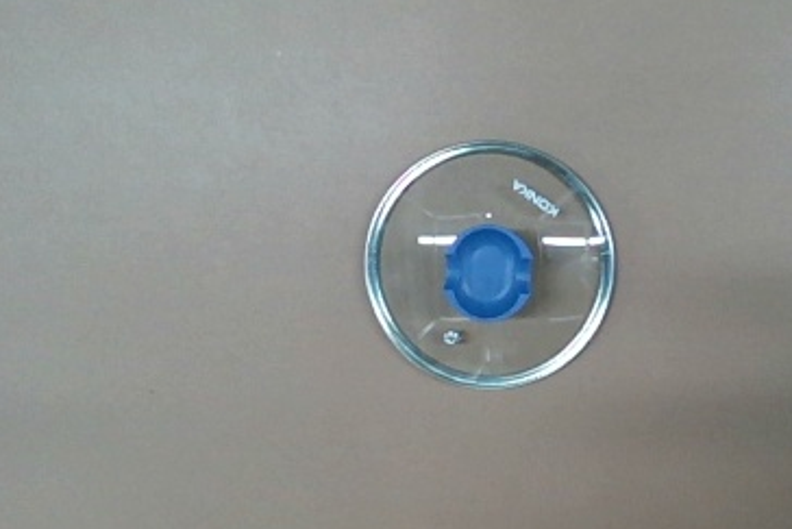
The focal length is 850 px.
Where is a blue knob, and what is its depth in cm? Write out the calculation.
Position in the image: (488, 286)
Edges: (488, 225), (488, 318)
Span in the image = 318 - 225 = 93 px
Actual span: about 5.9 cm
Distance from the camera = focal length * actual span / span in the image = 850 * 5.9 / 93 = 53.9 cm
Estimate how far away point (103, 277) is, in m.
0.596
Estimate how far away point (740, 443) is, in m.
0.617
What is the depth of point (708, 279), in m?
0.594
